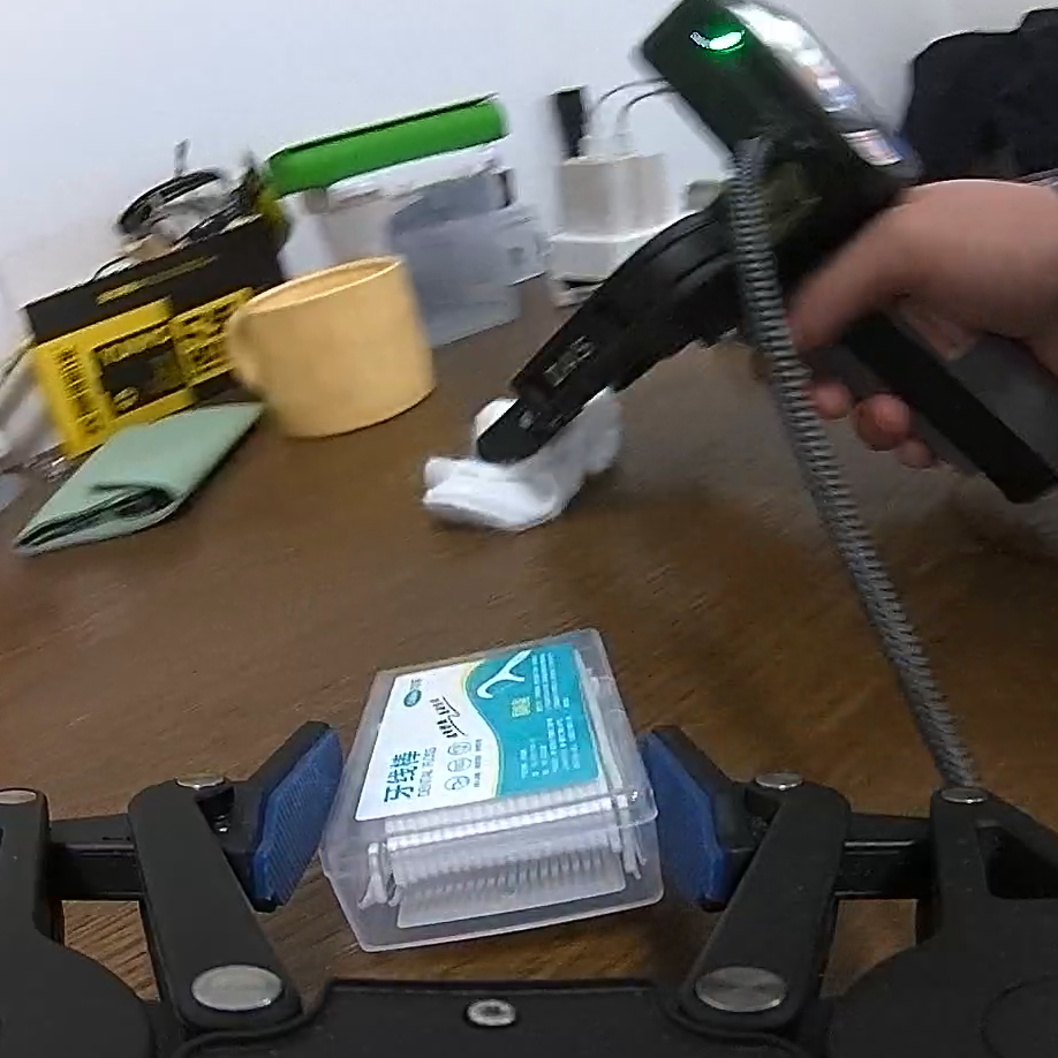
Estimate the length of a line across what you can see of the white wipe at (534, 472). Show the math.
Real size ≈ 8.5 cm
Edge pixels: (430, 513), (621, 438)
Apparent size = sqrt((621 - 430)^2 + (513 - 438)^2) = 205 px
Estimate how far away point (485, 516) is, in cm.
32.1
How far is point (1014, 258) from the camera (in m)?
0.182
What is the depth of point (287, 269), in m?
0.643
